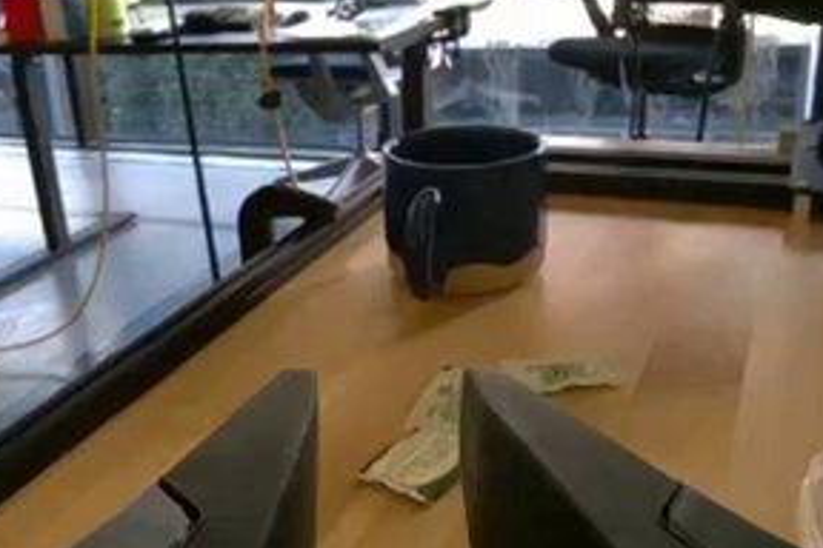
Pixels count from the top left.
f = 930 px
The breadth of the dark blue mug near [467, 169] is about 3.9 in.
